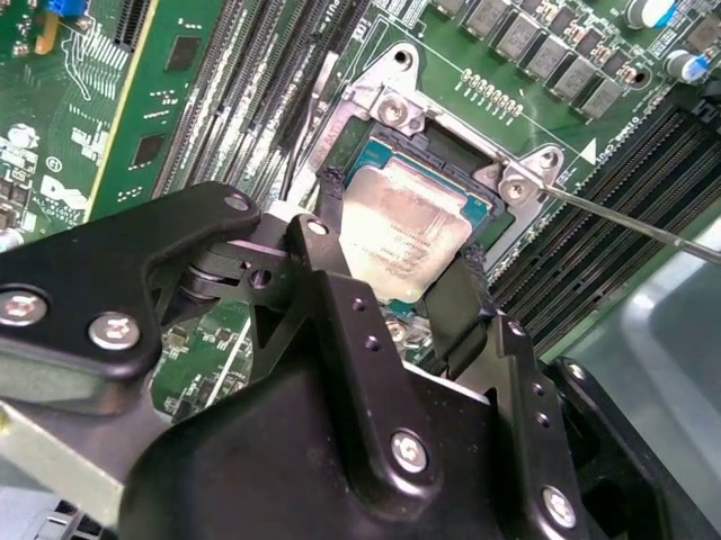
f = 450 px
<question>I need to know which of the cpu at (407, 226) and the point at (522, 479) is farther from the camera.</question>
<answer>the cpu at (407, 226)</answer>
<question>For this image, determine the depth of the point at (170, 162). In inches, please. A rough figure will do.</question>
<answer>around 6in</answer>
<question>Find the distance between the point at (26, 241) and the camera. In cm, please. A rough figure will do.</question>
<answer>around 17cm</answer>
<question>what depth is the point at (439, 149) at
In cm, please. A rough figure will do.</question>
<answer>around 14cm</answer>
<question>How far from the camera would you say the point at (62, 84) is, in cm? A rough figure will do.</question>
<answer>around 14cm</answer>
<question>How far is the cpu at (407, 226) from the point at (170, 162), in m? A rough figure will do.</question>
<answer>around 0.08m</answer>
